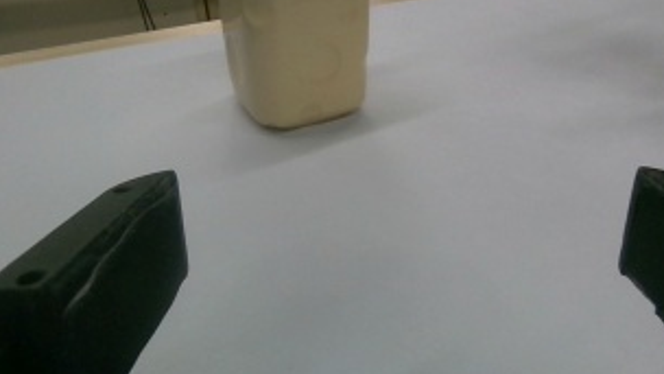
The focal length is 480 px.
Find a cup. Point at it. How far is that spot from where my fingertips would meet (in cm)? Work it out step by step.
Where the fingertips would meet: at (397, 188), depth ≈ 11.4 cm
Cup: at (295, 27), depth ≈ 27.3 cm
Forward = object depth − fingertip depth = 27.3 − 11.4 = 15.9 cm
Right of the fingertips ≈ -4.5 cm
Down from the fingertips ≈ -8.2 cm
Distance = √(forward² + right² + down²) = √(15.9² + (-4.5)² + (-8.2)²) = 18.4 cm
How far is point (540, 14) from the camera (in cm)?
52.4
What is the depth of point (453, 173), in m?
0.281
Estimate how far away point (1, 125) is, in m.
0.320
